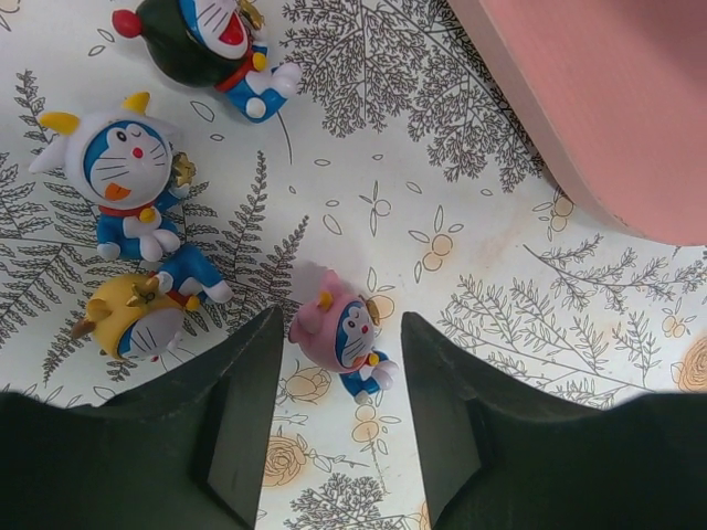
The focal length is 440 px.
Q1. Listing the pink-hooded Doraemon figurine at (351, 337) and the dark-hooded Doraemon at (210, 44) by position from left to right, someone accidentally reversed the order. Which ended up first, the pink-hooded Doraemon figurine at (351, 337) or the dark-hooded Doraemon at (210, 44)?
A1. the pink-hooded Doraemon figurine

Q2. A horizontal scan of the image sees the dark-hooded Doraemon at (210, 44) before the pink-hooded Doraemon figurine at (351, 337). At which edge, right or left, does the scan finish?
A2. right

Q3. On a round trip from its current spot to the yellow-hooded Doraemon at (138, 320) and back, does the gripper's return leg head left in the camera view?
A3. no

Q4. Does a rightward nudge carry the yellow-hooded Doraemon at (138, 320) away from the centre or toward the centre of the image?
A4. toward the centre

